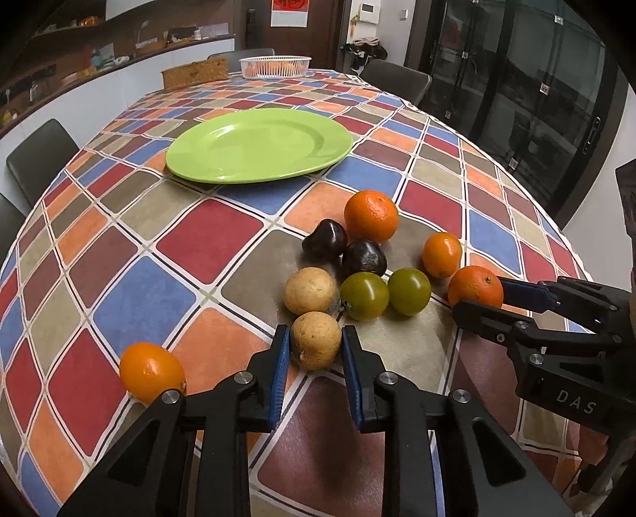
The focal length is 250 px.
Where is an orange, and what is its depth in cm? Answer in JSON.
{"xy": [372, 216], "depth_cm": 15.8}
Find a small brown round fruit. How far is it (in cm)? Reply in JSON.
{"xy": [317, 334], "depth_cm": 10.8}
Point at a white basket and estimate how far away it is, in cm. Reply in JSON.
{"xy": [268, 67], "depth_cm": 60.6}
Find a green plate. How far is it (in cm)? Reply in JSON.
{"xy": [250, 146], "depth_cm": 25.8}
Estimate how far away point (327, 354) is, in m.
0.110
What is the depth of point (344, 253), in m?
0.154
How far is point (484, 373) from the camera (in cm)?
12.2
